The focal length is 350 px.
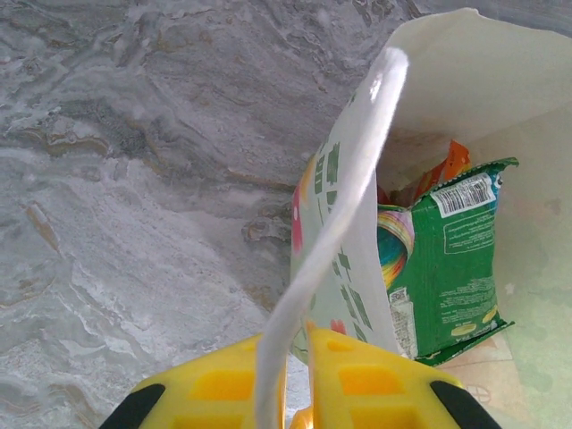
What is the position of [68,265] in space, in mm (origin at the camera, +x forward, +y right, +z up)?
(318, -203, -47)

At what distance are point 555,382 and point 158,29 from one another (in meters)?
0.448

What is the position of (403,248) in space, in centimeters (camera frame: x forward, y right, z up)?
(19.5, 6.3, -1.8)

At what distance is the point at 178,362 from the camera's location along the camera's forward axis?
32.9 centimetres

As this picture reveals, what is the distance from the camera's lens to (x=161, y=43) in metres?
0.362

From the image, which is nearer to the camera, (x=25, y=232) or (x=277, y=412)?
(x=277, y=412)

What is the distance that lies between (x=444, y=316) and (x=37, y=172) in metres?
0.364

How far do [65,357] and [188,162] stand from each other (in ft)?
0.688

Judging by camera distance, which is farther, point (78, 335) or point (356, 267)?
point (78, 335)

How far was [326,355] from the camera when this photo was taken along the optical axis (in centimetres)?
7.3

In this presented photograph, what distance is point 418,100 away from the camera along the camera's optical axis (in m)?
0.206

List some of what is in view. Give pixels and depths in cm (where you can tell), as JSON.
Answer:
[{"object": "bright green packet", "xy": [447, 259], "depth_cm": 20.3}, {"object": "white cord handle", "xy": [344, 192]}]

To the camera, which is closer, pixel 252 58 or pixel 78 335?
pixel 78 335

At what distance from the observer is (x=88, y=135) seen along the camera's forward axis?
335 mm

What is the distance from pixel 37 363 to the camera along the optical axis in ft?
0.995

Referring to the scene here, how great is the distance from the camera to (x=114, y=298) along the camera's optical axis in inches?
12.74

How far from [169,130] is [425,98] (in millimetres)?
252

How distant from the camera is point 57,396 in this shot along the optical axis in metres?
0.304
